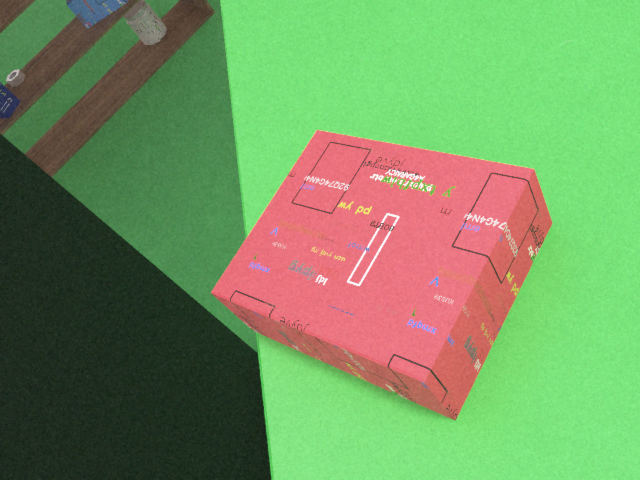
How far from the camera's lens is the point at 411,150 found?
0.255 metres

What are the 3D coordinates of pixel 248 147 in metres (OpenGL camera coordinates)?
(-0.036, 0.046, -0.351)

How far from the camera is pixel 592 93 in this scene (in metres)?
0.276

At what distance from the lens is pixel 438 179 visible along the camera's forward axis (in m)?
0.242

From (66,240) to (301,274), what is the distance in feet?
2.111

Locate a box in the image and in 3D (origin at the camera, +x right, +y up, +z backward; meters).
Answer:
(390, 263), at (0.023, -0.008, -0.232)

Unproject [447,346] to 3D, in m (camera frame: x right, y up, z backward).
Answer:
(0.038, -0.032, -0.210)

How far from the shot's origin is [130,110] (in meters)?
1.822

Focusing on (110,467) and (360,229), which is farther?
(110,467)

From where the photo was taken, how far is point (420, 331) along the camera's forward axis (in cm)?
21.3

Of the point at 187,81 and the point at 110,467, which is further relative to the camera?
the point at 187,81

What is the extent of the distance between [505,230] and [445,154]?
0.039 meters

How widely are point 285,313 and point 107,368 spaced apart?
24.16 inches

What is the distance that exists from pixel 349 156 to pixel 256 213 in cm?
7.1

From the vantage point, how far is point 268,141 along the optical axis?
0.347m

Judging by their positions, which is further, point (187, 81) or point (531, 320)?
point (187, 81)

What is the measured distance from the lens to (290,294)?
24.3 centimetres

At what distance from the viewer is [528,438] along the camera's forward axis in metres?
0.215
